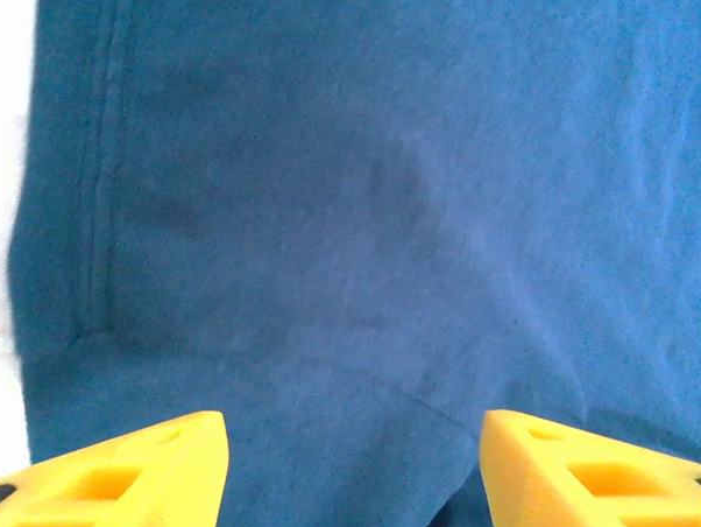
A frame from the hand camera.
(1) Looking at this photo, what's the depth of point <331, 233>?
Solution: About 0.131m.
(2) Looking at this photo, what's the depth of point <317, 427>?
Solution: About 0.144m.
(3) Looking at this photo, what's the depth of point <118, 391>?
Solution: About 0.111m.
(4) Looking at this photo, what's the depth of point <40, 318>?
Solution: About 0.101m.
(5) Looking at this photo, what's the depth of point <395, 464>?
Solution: About 0.162m.
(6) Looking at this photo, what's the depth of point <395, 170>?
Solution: About 0.137m.
